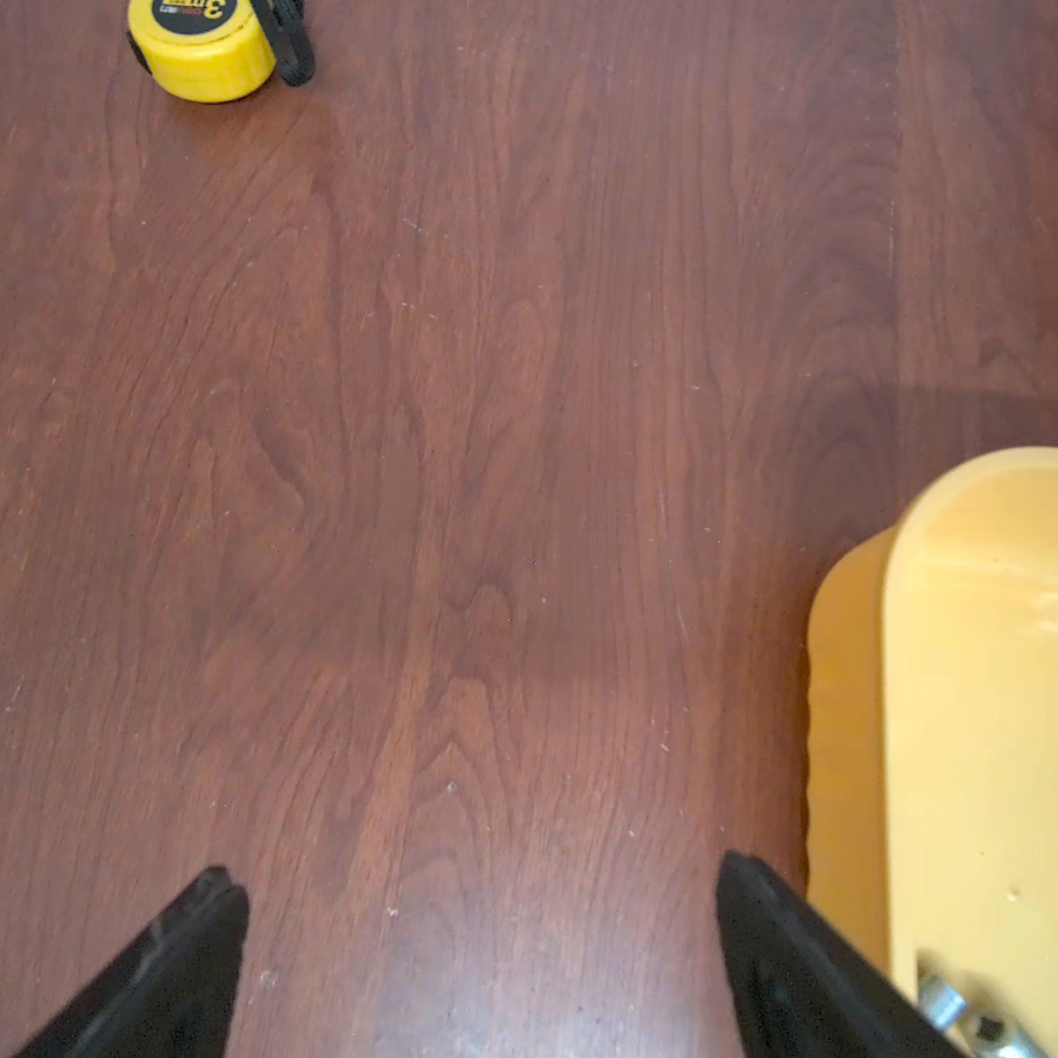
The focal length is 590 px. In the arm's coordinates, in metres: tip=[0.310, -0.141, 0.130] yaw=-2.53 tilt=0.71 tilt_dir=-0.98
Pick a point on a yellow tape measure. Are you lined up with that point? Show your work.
Yellow tape measure: at (203, 46)
Going straight down, the gripper lands at: (485, 770)
Offset right in the image ≈ -0.118 m
Offset up in the image ≈ 0.271 m
Image right, in the arm's axes = (cos(yaw), sin(yaw)) = (cos(-2.53), sin(-2.53)) = (-0.819, -0.574)
Image up, in the arm's axes = (-sin(yaw), cos(yaw)) = (0.574, -0.819)
Move = offset right * image right + offset up * image up = -0.118 * (-0.819, -0.574) + 0.271 * (0.574, -0.819) = (0.252, -0.154) m
New position = tip + move = (0.310, -0.141) + (0.252, -0.154) = (0.562, -0.295) m
Length of the move = sqrt(0.252^2 + (-0.154)^2) = 0.295 m
Lined up (within 0.02 m)? 0.295 >= 0.02, so no
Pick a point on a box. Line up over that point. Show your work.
Box: at (1027, 641)
Going straight down, the gripper lands at: (485, 770)
Offset right in the image ≈ 0.202 m
Offset up in the image ≈ 0.043 m
Image right, in the arm's axes = (cos(yaw), sin(yaw)) = (cos(-2.53), sin(-2.53)) = (-0.819, -0.574)
Image up, in the arm's axes = (-sin(yaw), cos(yaw)) = (0.574, -0.819)
Move = offset right * image right + offset up * image up = 0.202 * (-0.819, -0.574) + 0.043 * (0.574, -0.819) = (-0.141, -0.151) m
New position = tip + move = (0.310, -0.141) + (-0.141, -0.151) = (0.169, -0.292) m
Length of the move = sqrt((-0.141)^2 + (-0.151)^2) = 0.207 m
Already lined up (within 0.02 m)? 0.207 >= 0.02, so no
